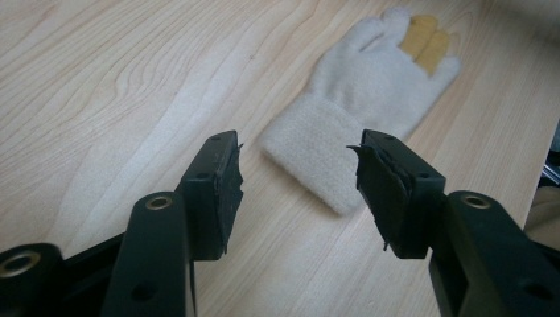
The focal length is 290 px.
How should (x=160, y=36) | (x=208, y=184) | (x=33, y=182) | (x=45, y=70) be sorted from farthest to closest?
(x=160, y=36)
(x=45, y=70)
(x=33, y=182)
(x=208, y=184)

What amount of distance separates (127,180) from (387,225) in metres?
0.144

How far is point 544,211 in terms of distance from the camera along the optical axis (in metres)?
0.243

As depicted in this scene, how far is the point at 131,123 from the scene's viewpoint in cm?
17.7

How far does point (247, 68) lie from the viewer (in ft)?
0.684

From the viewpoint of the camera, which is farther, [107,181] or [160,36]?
[160,36]

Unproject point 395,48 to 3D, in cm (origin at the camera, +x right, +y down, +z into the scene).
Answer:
(9.0, -8.6, 22.3)

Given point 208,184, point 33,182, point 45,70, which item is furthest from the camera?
point 45,70

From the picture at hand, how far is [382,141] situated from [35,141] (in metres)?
0.186

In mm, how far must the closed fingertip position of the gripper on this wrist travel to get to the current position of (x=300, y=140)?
74

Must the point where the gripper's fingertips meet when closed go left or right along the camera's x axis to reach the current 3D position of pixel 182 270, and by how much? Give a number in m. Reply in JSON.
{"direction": "left", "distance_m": 0.023}

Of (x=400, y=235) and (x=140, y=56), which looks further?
(x=140, y=56)

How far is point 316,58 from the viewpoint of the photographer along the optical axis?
0.737 feet

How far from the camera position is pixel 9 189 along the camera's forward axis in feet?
0.498

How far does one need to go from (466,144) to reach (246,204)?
180 millimetres

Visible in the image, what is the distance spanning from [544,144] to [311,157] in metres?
0.216

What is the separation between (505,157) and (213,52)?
0.795 feet

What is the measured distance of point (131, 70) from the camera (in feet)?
0.621

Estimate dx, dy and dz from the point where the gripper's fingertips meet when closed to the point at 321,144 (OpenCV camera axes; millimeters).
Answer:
(21, -4, 73)

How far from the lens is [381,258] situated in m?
0.180

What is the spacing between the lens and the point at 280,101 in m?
0.204

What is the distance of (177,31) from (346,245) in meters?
0.189

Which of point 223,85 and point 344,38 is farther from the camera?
point 344,38

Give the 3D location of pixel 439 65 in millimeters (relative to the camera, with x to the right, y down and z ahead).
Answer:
(133, -78, 238)

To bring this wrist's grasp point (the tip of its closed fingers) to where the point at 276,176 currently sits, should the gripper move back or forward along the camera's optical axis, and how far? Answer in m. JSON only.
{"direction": "forward", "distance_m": 0.077}

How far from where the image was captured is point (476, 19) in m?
0.284

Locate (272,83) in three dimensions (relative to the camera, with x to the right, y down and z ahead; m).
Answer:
(-0.005, -0.054, 0.208)
